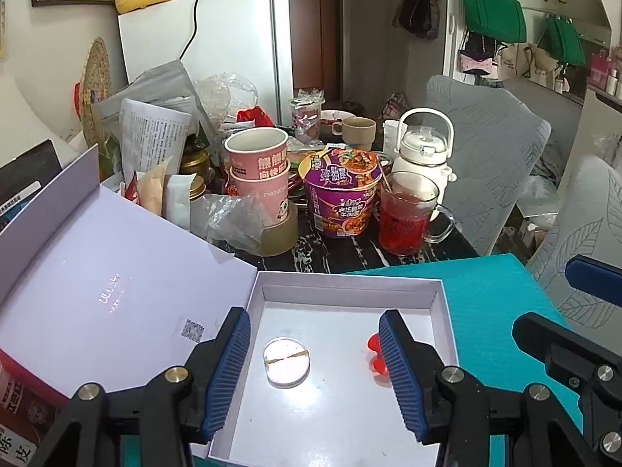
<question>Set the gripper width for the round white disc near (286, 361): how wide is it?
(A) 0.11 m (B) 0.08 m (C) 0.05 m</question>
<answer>(C)</answer>
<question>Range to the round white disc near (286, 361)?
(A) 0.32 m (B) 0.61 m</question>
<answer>(A)</answer>
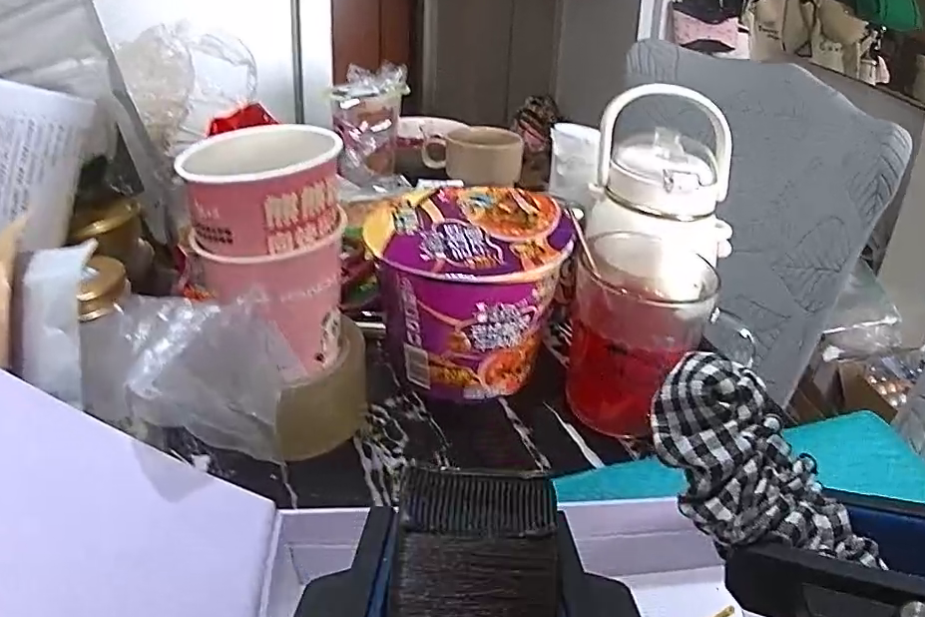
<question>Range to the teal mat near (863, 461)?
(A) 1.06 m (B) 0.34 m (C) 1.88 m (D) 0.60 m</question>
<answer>(B)</answer>
